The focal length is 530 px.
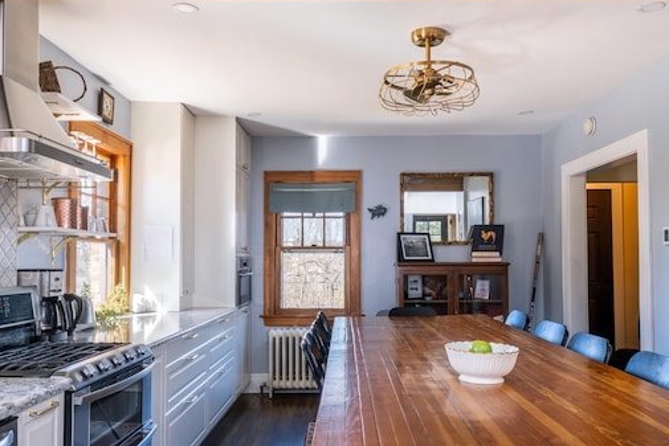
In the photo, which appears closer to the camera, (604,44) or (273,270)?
(604,44)

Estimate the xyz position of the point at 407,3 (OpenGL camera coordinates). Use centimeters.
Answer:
(34, 103, -252)

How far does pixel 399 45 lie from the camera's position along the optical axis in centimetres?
303

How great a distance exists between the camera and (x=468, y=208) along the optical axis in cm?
522

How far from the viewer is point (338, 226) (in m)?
5.29

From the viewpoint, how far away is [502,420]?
4.65 feet

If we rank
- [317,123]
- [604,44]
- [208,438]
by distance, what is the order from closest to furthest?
[604,44] < [208,438] < [317,123]

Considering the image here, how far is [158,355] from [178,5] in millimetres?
1725

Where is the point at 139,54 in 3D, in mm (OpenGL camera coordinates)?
(-1155, 996, -3204)

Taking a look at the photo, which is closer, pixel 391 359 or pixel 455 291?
pixel 391 359

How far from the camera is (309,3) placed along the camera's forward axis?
251cm

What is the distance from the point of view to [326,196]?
521 centimetres

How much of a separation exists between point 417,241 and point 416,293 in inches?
20.3

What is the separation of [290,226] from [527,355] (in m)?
3.23

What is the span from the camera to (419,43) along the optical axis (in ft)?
9.46

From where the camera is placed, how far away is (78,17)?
270 centimetres

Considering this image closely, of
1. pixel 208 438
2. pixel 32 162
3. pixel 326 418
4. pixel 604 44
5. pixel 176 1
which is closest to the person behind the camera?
pixel 326 418

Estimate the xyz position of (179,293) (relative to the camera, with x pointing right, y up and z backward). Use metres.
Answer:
(-1.21, -0.55, -4.13)

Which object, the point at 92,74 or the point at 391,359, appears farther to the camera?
the point at 92,74

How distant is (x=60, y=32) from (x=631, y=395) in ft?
10.2

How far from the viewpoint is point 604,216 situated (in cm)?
585

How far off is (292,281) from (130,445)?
123 inches

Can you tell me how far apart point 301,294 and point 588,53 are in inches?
129
